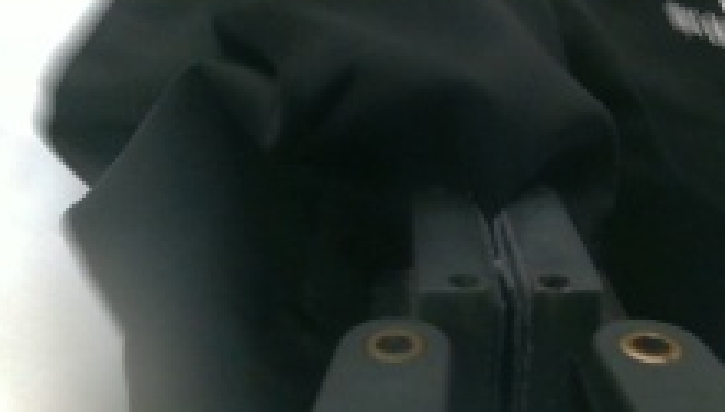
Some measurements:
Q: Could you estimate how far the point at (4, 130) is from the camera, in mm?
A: 277 millimetres.
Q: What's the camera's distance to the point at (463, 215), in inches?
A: 3.8 inches.
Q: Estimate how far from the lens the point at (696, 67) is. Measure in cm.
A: 22.3 centimetres.
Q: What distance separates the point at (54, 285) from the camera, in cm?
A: 22.1 centimetres.
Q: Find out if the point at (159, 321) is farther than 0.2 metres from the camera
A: No.
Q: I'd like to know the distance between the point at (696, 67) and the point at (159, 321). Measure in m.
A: 0.181 metres.
